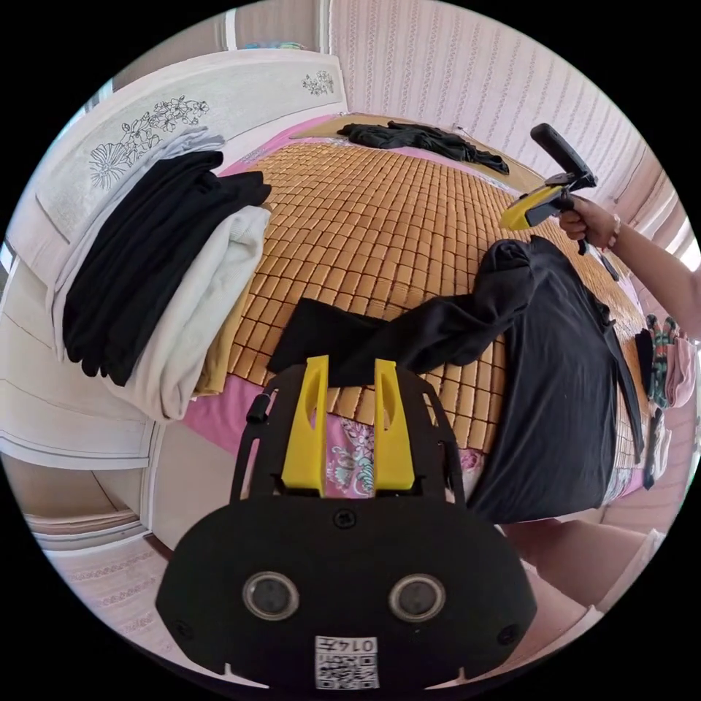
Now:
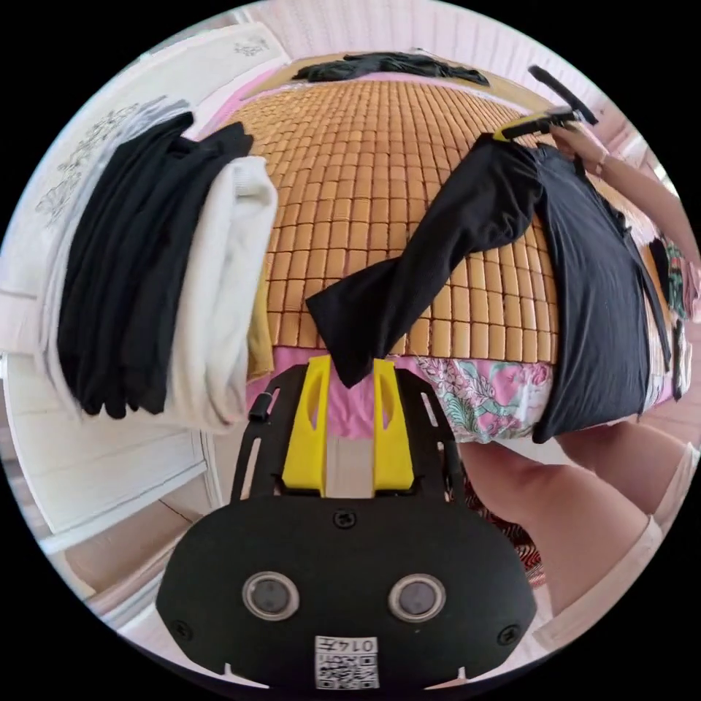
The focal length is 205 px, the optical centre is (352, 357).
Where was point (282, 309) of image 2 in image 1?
[245, 344]
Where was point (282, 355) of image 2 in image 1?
[233, 382]
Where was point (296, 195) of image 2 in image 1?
[290, 250]
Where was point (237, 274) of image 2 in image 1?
[212, 305]
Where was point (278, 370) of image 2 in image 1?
[225, 393]
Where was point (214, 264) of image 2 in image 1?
[197, 292]
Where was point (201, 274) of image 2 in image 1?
[185, 297]
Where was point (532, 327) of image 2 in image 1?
[467, 414]
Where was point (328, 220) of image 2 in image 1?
[306, 280]
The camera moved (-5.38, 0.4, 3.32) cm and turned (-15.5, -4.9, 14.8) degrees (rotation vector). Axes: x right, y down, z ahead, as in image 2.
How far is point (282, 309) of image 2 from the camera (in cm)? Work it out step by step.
Same point in image 1: (245, 344)
Lens distortion: too large to triangulate
Estimated depth ≈ 23.8 cm
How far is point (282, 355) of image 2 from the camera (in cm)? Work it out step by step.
Same point in image 1: (233, 382)
Lens distortion: too large to triangulate
Estimated depth ≈ 23.9 cm
